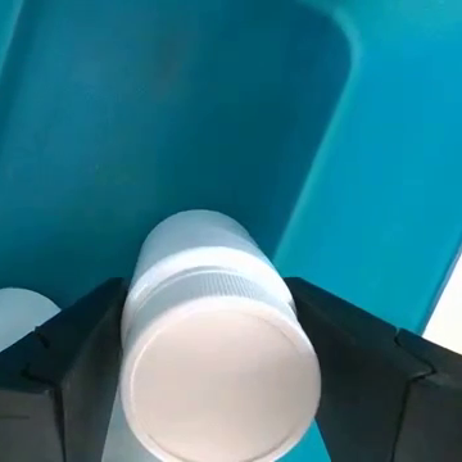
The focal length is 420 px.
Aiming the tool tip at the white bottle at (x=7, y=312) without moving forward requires 6.0 centimeters to the left and 1.0 centimeters down.
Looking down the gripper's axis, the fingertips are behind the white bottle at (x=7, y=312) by 1.0 centimeters.
